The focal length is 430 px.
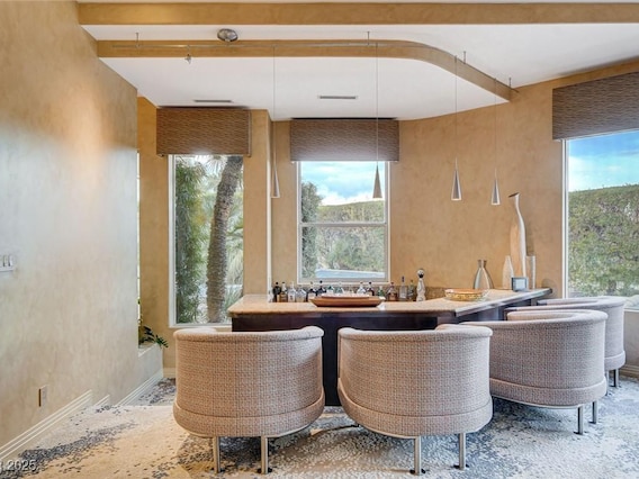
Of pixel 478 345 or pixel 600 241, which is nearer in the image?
pixel 478 345

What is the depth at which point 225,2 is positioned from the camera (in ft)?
10.4

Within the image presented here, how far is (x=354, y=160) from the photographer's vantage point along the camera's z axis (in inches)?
204

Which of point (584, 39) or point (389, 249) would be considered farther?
point (389, 249)

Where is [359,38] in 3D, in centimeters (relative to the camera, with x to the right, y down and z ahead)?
(32, -158, 336)

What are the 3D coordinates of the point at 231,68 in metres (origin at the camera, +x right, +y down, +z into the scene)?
(-0.75, -1.46, 3.68)

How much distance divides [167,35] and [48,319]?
2.22 meters

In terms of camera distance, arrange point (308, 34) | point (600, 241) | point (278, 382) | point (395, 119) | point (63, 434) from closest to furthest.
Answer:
point (278, 382) < point (63, 434) < point (308, 34) < point (600, 241) < point (395, 119)

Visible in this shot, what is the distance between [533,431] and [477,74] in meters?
3.11

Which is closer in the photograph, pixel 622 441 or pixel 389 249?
pixel 622 441

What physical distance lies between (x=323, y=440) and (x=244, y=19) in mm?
2965

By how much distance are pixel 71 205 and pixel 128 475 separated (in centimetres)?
185

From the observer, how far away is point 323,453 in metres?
2.48

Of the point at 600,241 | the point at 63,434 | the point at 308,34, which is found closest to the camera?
the point at 63,434

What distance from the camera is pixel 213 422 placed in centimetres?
223

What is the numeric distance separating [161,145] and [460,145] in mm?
3424

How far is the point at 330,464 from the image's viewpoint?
236 cm

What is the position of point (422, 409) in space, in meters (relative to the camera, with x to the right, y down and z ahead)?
(0.53, 0.88, 2.20)

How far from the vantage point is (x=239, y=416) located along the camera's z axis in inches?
87.5

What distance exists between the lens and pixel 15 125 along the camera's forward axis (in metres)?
2.57

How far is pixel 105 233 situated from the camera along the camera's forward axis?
3.57 metres

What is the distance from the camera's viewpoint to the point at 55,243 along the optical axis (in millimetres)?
2929

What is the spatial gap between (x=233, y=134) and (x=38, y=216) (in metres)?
2.40
